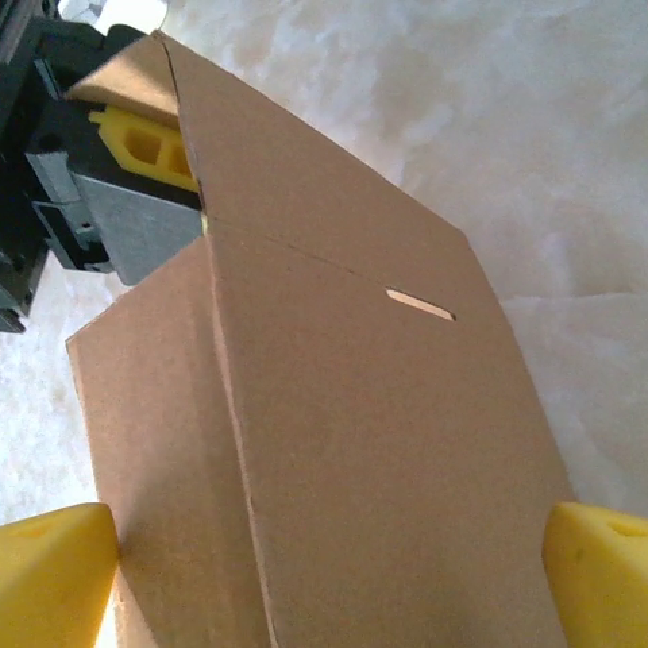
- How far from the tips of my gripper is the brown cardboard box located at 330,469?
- Distance is 1.1 centimeters.
